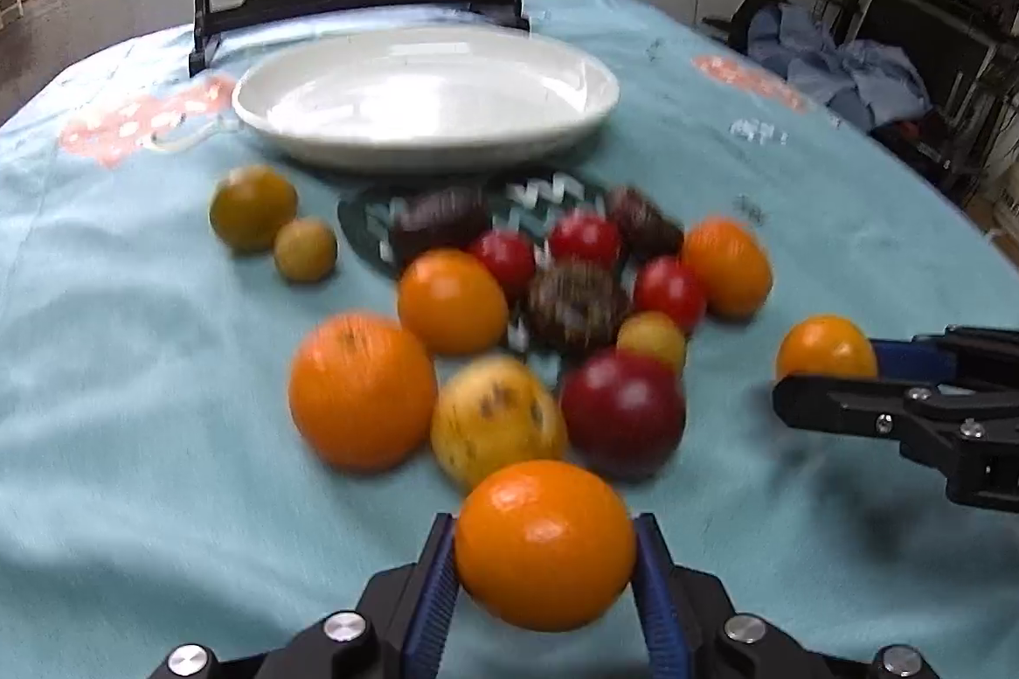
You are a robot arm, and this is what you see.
Seen from the camera, of the spotted yellow fruit at (495,419) and the white oval plate at (426,98) the further one is the white oval plate.
The physical width of the dark red plum at (622,404) comes out to 3.6 cm.
The actual distance between the white oval plate at (426,98) and the dark red plum at (622,404) is close to 29.6 cm.
